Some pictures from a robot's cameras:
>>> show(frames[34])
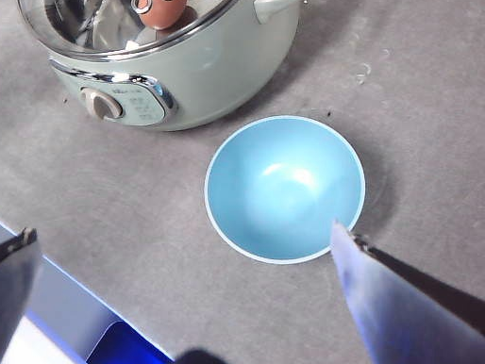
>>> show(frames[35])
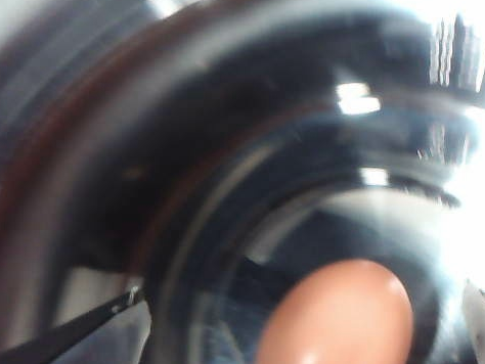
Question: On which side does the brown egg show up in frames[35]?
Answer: right

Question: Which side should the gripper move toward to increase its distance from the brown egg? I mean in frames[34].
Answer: right

